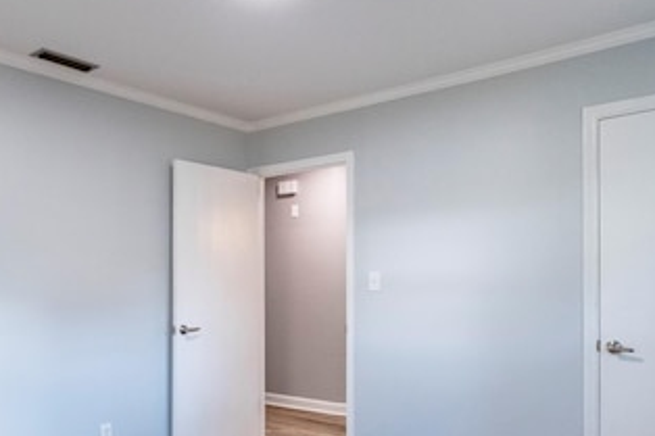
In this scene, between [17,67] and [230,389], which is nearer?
[17,67]

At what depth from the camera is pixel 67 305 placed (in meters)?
3.19

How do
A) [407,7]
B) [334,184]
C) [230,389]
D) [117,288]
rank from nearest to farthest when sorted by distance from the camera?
[407,7] < [117,288] < [230,389] < [334,184]

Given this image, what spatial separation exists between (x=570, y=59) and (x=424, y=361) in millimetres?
1840

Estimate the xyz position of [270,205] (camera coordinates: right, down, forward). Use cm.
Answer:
(-62, -11, 602)

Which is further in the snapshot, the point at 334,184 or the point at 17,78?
the point at 334,184

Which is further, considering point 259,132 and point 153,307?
point 259,132

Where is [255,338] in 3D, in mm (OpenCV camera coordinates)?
(-565, 933, 4382)

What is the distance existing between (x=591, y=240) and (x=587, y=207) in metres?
0.17

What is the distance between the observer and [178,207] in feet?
12.8

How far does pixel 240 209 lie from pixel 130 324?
1.25 metres

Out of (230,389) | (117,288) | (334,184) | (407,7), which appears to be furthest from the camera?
(334,184)

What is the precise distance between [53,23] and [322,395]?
13.4ft

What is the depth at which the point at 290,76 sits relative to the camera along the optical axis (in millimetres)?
3610

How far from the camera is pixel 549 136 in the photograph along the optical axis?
3.45 metres

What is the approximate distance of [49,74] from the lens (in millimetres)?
3219

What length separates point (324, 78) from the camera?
12.1ft

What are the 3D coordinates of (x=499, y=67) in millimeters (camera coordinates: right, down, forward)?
(916, -813, 3594)

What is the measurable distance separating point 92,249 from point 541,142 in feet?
8.56

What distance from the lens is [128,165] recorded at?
3658 mm

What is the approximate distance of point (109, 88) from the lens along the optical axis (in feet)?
11.7

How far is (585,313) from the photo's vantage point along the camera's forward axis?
3223 mm

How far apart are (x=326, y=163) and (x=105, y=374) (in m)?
2.07
